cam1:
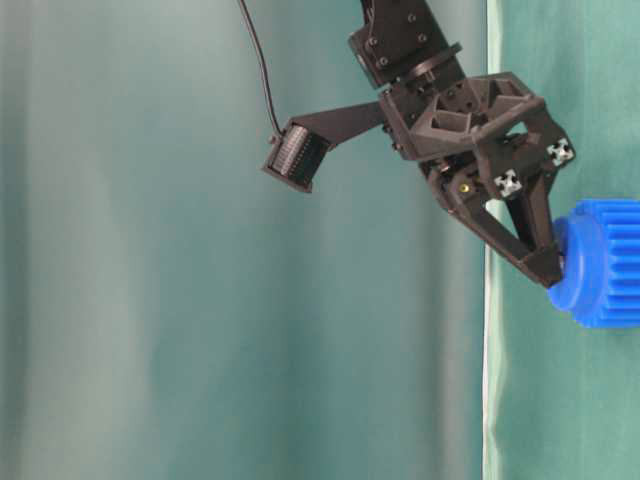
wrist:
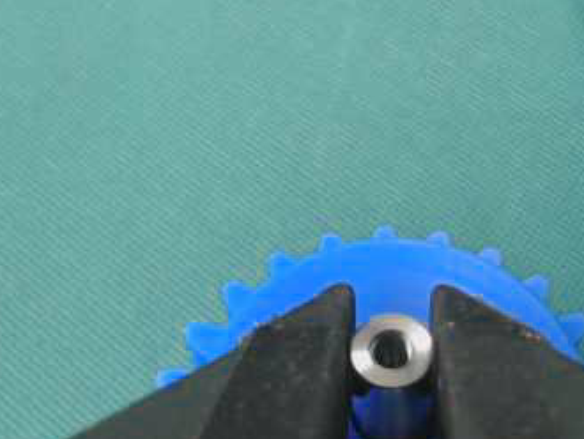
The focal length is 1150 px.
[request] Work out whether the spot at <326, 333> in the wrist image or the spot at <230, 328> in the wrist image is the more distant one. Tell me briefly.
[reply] The spot at <230, 328> in the wrist image is deeper.
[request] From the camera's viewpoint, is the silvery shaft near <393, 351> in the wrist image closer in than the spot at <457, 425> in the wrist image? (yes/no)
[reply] No.
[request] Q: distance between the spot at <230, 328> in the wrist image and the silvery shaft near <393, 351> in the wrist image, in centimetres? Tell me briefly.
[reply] approx 4.1 cm
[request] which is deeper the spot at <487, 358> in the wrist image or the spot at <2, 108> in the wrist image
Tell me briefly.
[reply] The spot at <2, 108> in the wrist image is more distant.
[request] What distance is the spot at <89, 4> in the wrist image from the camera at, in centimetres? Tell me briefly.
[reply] The camera is 26.8 cm from the spot at <89, 4> in the wrist image.
